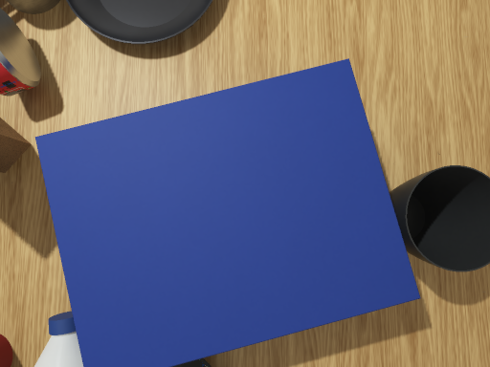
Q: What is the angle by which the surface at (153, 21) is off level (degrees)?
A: 1
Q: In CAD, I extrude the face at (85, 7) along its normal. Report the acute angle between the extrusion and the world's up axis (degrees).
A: 31
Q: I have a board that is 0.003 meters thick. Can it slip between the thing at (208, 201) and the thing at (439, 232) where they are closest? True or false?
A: True.
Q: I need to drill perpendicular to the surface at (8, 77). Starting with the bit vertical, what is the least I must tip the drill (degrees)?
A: 72
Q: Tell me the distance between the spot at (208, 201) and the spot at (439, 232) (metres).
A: 0.236
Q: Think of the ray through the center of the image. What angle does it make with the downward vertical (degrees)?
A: 5
